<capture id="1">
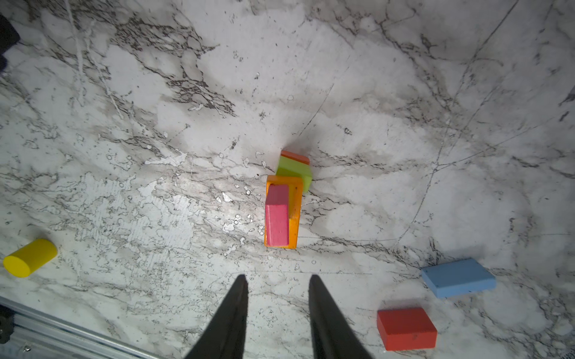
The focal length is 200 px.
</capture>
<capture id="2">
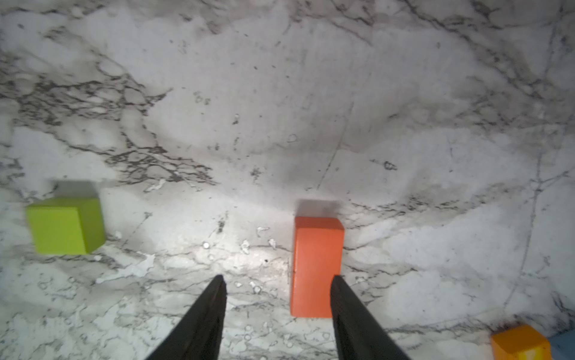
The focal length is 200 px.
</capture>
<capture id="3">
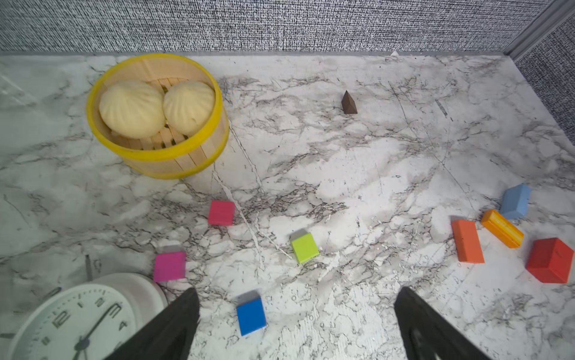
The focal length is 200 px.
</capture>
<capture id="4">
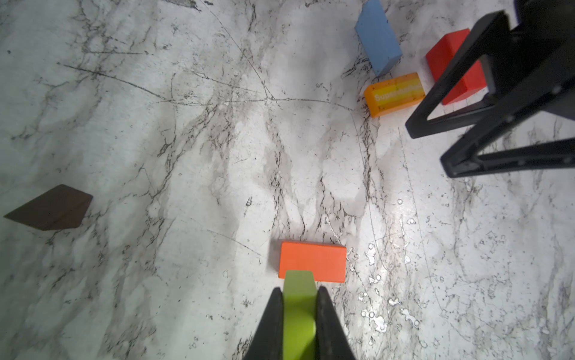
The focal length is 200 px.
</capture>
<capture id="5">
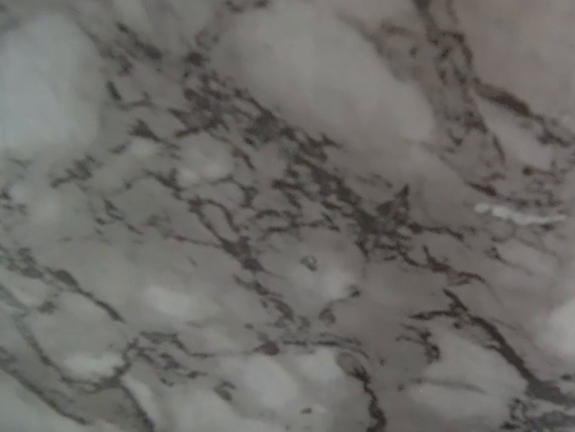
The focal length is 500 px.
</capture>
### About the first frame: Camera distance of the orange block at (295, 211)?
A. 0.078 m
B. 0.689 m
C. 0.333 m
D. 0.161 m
D

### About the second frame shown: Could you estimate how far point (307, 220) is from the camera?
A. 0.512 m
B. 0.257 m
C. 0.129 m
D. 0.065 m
C

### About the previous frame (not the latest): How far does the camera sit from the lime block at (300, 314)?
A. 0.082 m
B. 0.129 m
A

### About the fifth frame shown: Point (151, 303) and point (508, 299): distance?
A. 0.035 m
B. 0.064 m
B

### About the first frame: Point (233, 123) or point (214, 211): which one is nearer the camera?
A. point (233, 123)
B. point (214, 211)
A

